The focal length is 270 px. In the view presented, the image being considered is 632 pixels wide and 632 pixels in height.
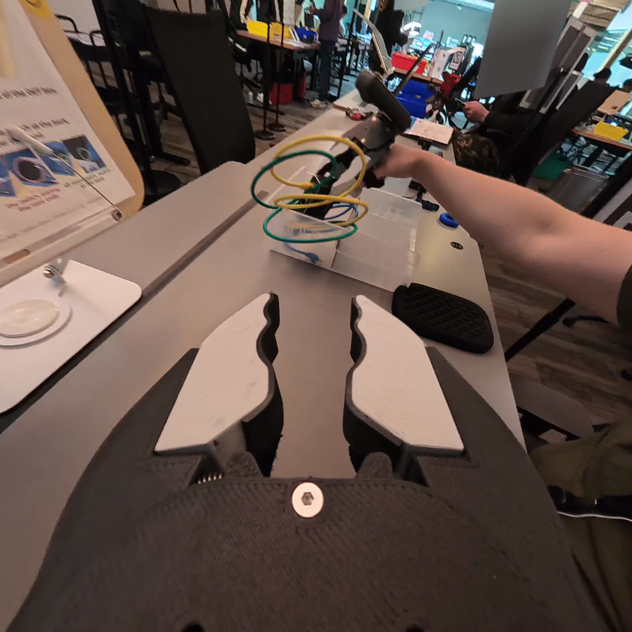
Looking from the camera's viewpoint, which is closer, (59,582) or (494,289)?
(59,582)

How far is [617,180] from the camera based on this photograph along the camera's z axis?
0.583 metres

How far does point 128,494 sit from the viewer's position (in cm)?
5.4

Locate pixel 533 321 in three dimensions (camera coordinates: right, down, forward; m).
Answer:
(1.394, 0.033, 1.701)

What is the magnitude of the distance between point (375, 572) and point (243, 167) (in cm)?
90.8

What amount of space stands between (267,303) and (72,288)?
0.431 metres

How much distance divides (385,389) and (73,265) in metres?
0.534

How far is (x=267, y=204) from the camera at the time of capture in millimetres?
482

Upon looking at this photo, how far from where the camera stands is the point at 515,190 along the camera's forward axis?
1.309 ft

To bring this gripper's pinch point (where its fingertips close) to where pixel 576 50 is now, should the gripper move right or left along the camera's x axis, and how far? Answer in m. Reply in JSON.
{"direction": "right", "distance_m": 1.205}

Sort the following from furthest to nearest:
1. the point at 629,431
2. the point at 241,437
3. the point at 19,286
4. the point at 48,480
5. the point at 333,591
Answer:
the point at 19,286 → the point at 629,431 → the point at 48,480 → the point at 241,437 → the point at 333,591

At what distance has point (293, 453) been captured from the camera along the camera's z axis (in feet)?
0.989

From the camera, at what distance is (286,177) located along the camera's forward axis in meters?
0.833

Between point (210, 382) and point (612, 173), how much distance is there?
19.101 feet

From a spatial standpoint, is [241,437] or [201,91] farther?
[201,91]

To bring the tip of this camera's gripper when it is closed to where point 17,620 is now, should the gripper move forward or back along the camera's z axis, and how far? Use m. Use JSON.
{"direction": "back", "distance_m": 0.103}

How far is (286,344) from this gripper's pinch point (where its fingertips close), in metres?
0.263

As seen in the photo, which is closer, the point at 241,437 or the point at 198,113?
the point at 241,437

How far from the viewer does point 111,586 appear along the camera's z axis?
4.0 centimetres

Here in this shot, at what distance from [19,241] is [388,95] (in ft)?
1.570

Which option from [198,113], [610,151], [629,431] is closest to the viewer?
[629,431]

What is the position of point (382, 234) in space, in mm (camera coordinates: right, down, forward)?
(161, -197, 645)

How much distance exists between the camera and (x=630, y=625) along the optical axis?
26.7 centimetres

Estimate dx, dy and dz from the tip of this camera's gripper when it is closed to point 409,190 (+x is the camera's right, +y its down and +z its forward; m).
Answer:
(0.349, -0.458, 0.840)

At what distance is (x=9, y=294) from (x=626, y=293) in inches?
31.49

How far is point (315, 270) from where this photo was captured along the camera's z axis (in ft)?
1.728

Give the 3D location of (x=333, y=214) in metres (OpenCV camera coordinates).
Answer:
(0.043, -0.245, 0.642)
